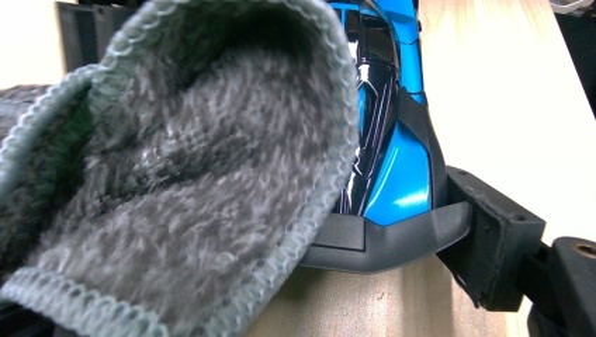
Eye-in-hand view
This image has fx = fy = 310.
Input: i need the depth for the glossy blue toy car seen at x=383, y=132
Report lengths in millimetres.
Output: The camera is 81 millimeters from the glossy blue toy car seen at x=383, y=132.
Input: depth of the spot at x=321, y=252
Report lengths in millimetres.
Output: Around 65 millimeters.
Input: Q: distance between the glossy blue toy car seen at x=383, y=132 and the spot at x=321, y=252 in millimetres?
Output: Straight line: 36 millimeters.
Input: distance from camera to the spot at x=295, y=318 in millimetres?
Output: Depth: 90 millimeters.
Input: What's the depth of the spot at x=398, y=271 in this frame in millimetres?
Output: 97 millimeters from the camera.
Input: depth of the spot at x=87, y=56
Report lengths in millimetres.
Output: I'd estimate 81 millimeters.
Input: depth of the spot at x=212, y=191
Report lengths in millimetres.
Output: The spot at x=212, y=191 sits about 64 millimeters away.
